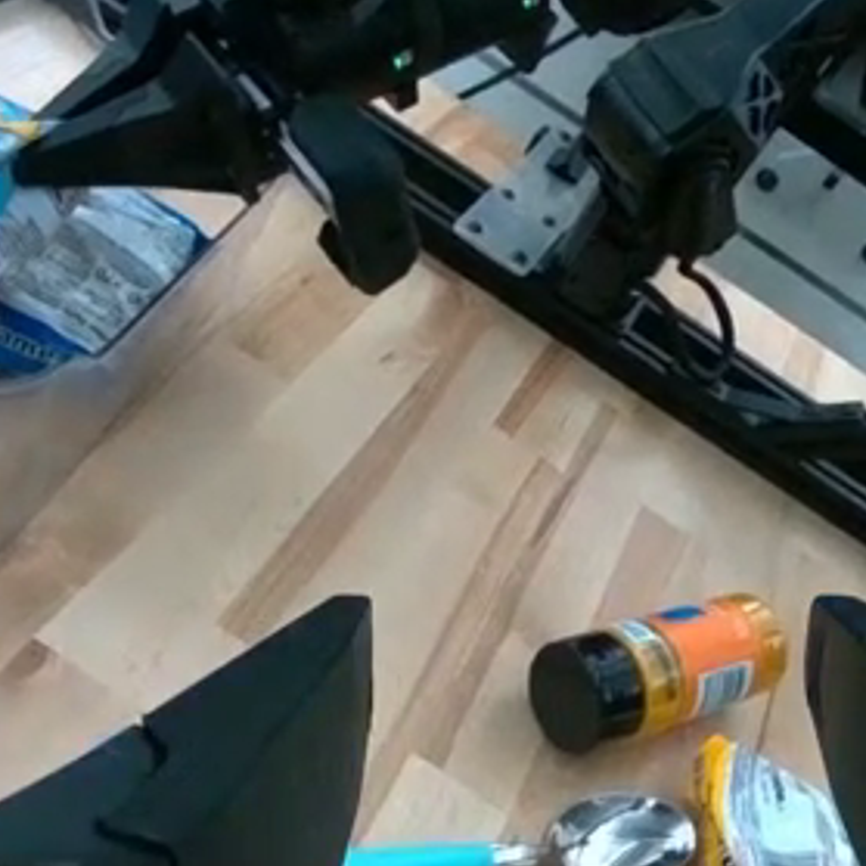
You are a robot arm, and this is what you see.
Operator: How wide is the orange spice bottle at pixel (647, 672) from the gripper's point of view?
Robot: roughly 43 mm
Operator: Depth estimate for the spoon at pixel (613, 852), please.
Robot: roughly 364 mm
